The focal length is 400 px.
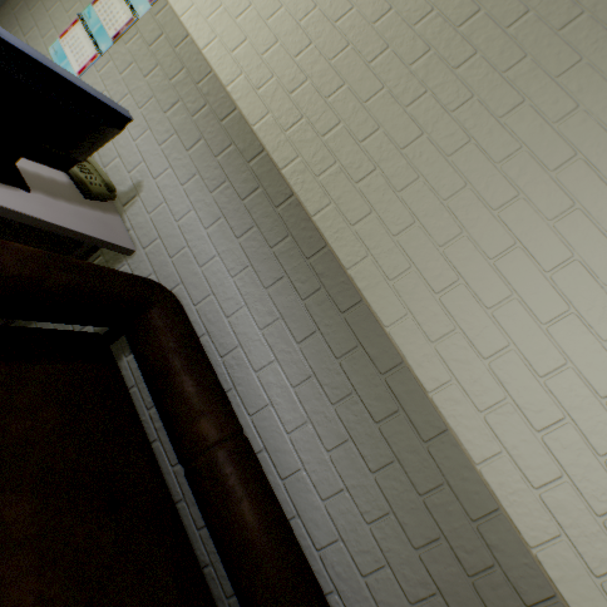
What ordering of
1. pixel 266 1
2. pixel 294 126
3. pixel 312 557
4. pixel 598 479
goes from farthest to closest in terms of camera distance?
pixel 266 1, pixel 294 126, pixel 312 557, pixel 598 479

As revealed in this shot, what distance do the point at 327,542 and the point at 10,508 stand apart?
0.94 meters

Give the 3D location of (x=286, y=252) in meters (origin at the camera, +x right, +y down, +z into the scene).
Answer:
(-0.07, -0.20, 1.54)

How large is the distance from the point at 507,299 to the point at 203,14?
1.81 metres

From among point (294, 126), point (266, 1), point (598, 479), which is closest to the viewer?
point (598, 479)

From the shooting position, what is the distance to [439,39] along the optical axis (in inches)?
56.3

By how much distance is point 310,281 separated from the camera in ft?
4.88

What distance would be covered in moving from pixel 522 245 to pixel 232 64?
140 cm

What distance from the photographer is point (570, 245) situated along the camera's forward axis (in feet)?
3.97

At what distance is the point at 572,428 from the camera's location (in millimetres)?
1152

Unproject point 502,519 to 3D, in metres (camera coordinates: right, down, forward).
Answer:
(0.58, 0.64, 1.18)

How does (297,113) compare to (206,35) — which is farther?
(206,35)

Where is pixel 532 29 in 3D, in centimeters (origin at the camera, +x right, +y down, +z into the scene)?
(76, -92, 132)

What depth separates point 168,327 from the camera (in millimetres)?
1543

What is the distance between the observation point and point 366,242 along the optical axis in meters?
1.43

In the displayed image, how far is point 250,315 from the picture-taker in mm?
1559

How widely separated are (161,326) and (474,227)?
118 cm

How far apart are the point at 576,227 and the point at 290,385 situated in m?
1.05

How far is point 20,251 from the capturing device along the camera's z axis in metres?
1.09

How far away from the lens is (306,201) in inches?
60.4

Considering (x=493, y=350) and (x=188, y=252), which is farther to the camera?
(x=188, y=252)

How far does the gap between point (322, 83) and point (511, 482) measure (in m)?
1.55

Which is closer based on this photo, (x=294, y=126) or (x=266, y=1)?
(x=294, y=126)
